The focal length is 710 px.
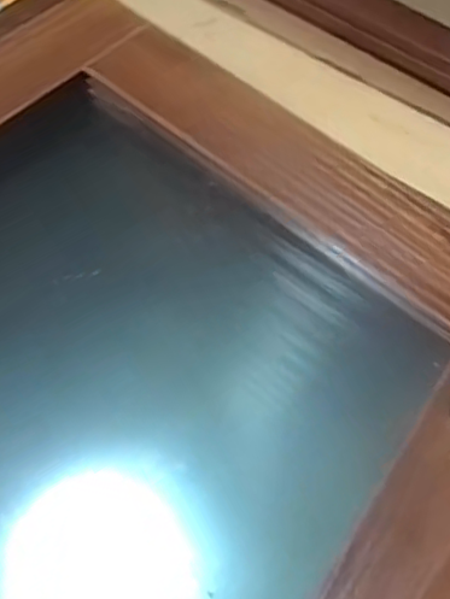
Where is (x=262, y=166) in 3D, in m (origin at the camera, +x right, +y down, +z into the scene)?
(0.017, -0.061, 0.317)

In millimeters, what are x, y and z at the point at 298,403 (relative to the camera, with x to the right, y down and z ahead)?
(92, 122, 875)

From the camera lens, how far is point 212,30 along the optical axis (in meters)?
0.722

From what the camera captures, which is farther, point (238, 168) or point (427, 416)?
point (238, 168)

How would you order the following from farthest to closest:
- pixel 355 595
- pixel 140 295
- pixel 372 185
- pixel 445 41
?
pixel 140 295 > pixel 445 41 > pixel 372 185 > pixel 355 595

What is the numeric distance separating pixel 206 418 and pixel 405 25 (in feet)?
1.649

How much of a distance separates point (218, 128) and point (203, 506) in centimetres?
62.8

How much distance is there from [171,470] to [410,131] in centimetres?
47.7

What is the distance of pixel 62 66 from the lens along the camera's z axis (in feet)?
1.164

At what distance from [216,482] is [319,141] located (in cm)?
62.2

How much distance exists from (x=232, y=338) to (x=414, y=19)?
0.422 metres

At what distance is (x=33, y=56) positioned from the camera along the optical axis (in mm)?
355

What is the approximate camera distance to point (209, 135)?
328 mm

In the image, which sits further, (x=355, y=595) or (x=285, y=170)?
(x=285, y=170)

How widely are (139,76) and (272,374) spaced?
1.875 ft

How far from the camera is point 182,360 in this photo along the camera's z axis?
0.864m

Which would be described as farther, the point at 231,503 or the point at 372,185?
the point at 231,503

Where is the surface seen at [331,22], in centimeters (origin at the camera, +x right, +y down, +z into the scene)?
(11.2, -29.6, 71.6)

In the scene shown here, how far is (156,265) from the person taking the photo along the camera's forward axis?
0.837 m

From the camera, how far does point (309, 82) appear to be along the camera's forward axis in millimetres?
694

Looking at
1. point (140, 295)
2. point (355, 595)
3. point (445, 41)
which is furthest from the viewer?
point (140, 295)

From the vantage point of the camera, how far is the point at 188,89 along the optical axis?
340mm

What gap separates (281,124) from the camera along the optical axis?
0.326 m
